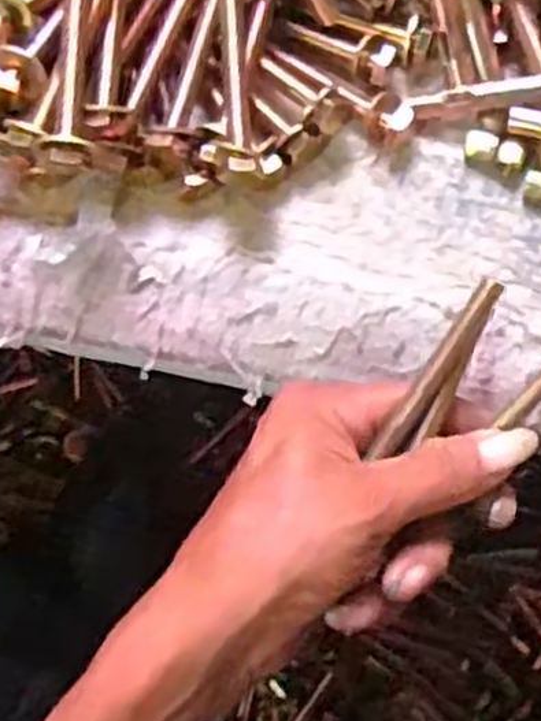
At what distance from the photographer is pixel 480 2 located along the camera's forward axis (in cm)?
38.6

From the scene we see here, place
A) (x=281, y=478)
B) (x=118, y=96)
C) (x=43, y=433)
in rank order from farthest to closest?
(x=43, y=433) > (x=118, y=96) > (x=281, y=478)

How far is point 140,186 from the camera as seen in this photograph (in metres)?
0.391

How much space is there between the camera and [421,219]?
1.272ft

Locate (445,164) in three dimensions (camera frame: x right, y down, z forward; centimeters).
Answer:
(7.6, -8.6, 39.2)

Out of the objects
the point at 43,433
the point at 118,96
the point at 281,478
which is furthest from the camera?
the point at 43,433

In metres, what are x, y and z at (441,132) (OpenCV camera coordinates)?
(0.076, -0.102, 0.399)

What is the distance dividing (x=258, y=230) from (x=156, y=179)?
0.155ft

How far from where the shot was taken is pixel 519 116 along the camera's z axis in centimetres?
38.1

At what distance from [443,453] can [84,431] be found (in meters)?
0.529

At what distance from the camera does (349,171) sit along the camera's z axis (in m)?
0.396

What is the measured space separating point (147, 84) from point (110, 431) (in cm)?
46.1

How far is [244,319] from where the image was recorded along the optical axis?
1.242 feet

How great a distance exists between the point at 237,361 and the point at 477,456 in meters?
0.108

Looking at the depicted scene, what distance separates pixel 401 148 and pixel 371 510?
16.9cm

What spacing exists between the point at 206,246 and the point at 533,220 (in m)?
0.139

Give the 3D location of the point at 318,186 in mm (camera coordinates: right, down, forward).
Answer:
(21, -76, 395)

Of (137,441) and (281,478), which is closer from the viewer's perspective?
(281,478)

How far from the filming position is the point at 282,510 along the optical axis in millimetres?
305

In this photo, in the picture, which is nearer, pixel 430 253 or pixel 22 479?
pixel 430 253

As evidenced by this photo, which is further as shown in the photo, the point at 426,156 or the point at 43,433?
the point at 43,433

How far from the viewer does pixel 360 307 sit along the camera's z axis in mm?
376

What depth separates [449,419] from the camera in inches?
13.20
